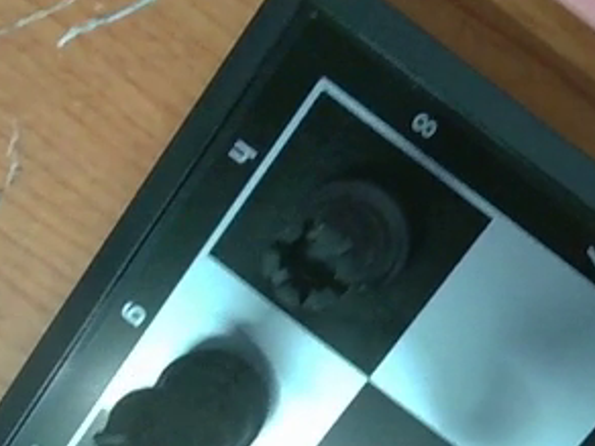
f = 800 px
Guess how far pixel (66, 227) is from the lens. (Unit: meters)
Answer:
0.153 m.
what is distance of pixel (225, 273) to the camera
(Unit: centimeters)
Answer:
12.7 cm.
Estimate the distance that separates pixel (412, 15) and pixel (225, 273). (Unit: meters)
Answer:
0.051 m.
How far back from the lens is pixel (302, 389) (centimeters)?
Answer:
12.6 cm.
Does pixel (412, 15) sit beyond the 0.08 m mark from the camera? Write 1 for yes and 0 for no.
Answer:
1
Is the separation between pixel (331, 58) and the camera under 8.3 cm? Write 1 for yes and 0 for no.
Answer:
0
